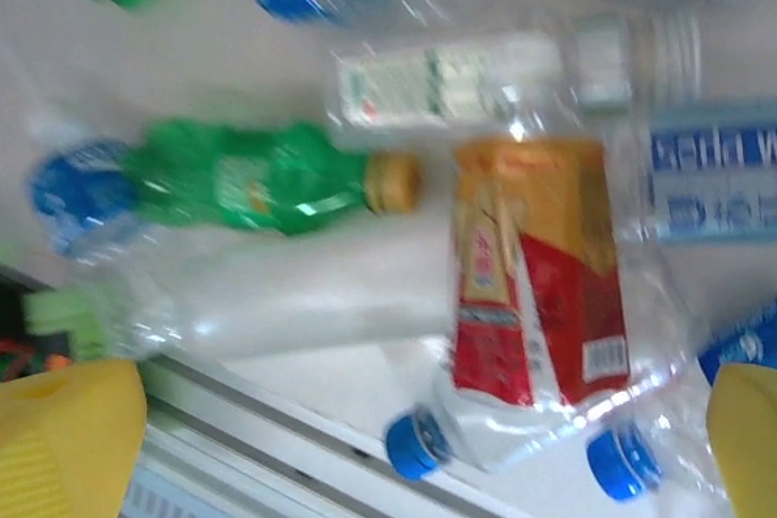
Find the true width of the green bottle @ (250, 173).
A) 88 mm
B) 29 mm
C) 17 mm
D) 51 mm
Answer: D)
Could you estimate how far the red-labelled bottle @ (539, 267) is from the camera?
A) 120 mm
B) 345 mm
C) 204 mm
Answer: C)
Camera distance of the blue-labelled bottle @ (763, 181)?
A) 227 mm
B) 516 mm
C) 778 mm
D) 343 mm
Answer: A)
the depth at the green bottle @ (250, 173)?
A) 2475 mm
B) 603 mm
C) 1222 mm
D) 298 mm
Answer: D)
